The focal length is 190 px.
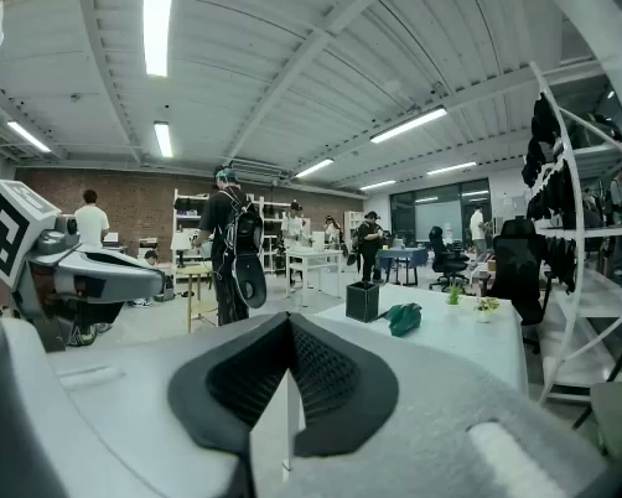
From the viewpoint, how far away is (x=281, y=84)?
4.935ft

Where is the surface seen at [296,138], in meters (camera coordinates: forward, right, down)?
(3.067, -0.231, -2.034)

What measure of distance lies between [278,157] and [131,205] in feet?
11.82

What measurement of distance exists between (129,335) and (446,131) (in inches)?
214.53

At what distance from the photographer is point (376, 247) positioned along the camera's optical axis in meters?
3.54

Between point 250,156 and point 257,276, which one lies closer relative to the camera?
point 257,276

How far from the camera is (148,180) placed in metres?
3.19

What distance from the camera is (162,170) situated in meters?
3.32

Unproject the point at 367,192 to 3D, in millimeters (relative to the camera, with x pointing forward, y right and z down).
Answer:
(5350, 1706, -1645)

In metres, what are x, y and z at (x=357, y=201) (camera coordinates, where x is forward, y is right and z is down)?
(5.994, 1.552, -1.544)

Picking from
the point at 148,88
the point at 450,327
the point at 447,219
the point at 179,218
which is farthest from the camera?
the point at 447,219

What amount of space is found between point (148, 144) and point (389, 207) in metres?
6.04

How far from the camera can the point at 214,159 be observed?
3.65 meters

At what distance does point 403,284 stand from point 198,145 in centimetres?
489.7

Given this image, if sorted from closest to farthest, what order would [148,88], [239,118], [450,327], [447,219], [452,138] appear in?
[450,327] → [148,88] → [239,118] → [452,138] → [447,219]

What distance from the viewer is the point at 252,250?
152.0cm

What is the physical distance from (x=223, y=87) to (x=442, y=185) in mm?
5179

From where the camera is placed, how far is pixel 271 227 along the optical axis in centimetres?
459.6

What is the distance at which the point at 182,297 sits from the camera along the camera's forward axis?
2.60 meters

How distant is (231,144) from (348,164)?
2859 millimetres

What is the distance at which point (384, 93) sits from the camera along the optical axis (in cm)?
188.2

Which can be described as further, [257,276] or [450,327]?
[257,276]

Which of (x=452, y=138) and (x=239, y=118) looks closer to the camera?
(x=239, y=118)
